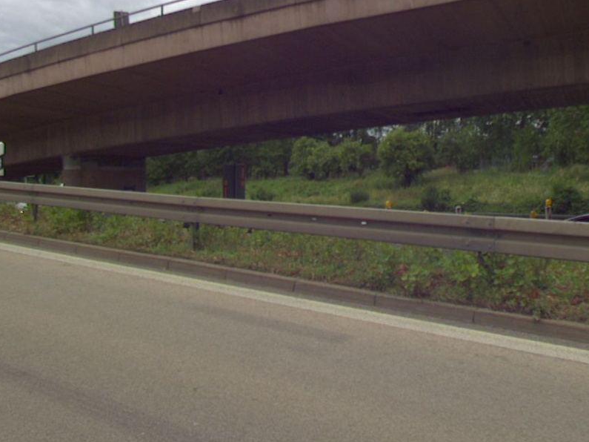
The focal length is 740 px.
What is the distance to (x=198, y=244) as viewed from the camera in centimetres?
1002

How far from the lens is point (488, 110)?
21.9 metres

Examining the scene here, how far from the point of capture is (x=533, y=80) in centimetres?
1911

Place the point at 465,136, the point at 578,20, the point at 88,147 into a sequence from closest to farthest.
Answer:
the point at 578,20
the point at 88,147
the point at 465,136

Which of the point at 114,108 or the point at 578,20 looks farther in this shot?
the point at 114,108

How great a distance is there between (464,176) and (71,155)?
143 ft

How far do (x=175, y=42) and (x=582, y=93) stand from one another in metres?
11.2

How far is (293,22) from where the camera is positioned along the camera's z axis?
1781cm

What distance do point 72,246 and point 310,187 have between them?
63.4 m

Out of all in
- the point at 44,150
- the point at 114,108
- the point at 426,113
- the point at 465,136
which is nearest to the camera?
the point at 426,113

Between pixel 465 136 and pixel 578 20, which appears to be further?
pixel 465 136

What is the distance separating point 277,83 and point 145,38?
4.53 metres

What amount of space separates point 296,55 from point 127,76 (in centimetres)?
547

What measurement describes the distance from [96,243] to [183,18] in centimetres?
1097

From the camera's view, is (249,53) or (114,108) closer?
(249,53)

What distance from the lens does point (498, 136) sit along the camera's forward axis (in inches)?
2643

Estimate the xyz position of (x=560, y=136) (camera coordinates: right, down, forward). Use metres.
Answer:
(21.30, -6.55, 58.63)

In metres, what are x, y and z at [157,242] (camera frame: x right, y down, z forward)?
(-1.77, 0.27, 9.67)

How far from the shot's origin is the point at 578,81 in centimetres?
1866

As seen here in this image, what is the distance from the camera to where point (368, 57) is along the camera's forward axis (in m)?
20.5

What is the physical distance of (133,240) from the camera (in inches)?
398

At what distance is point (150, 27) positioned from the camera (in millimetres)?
20246

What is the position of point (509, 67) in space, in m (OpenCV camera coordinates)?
(5.74, -3.98, 19.34)
